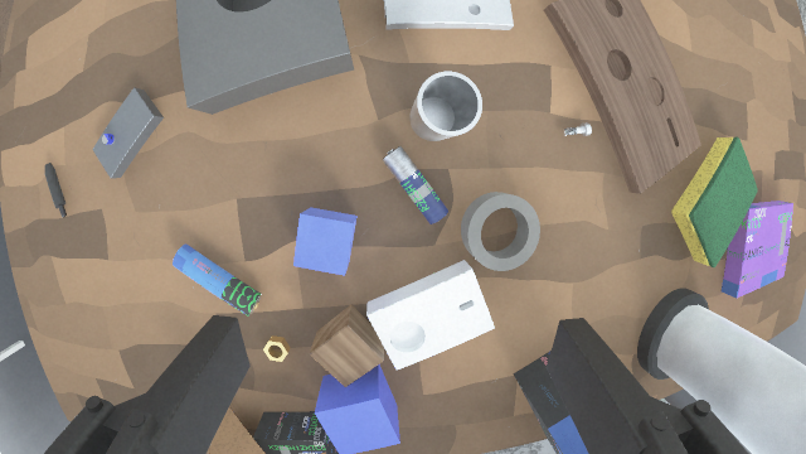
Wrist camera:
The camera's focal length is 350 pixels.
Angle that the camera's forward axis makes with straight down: 11°
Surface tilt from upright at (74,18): 90°
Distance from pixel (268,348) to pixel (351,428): 0.080 m
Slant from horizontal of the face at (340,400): 89°
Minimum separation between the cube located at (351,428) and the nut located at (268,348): 0.032 m
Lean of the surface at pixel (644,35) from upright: 90°
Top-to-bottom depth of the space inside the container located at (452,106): 0.049 m
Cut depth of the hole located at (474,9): 0.004 m
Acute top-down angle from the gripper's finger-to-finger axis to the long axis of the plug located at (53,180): 63°
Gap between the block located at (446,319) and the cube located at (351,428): 0.013 m
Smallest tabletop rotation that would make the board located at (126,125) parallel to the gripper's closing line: 42°
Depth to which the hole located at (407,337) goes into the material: 0.005 m
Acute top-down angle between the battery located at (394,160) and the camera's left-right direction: 53°
